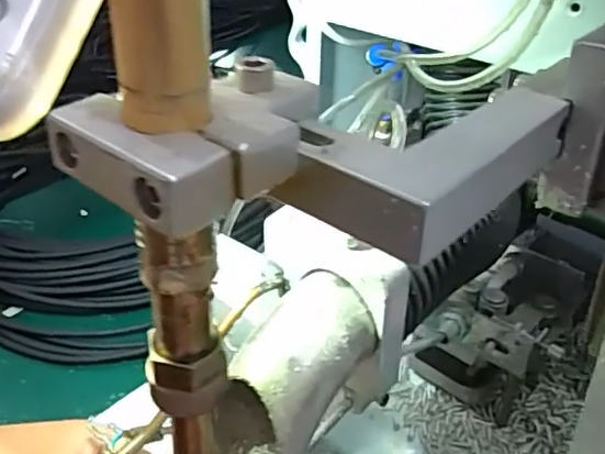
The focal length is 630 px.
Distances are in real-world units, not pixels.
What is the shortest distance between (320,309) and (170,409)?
0.187 ft

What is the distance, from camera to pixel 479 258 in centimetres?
25.0

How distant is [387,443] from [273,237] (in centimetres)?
14.3

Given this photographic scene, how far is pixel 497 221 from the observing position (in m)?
0.250

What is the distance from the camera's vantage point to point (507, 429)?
31.4 cm

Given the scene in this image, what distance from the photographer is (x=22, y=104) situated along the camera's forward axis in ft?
0.416

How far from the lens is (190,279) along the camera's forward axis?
0.448 ft

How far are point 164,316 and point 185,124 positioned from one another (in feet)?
0.157

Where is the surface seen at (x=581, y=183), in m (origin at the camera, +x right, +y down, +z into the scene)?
(0.069, -0.011, 0.157)

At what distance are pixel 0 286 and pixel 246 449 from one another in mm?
255

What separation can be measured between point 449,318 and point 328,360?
0.413 ft

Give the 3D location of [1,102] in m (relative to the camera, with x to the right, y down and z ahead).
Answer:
(-0.062, -0.026, 0.125)

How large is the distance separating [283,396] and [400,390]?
0.549 feet

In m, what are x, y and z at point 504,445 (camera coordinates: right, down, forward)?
(0.093, 0.098, 0.307)

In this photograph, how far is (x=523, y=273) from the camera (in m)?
0.334

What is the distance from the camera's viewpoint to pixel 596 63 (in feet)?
0.461

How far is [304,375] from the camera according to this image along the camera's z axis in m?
0.182

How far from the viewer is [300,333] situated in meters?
0.189
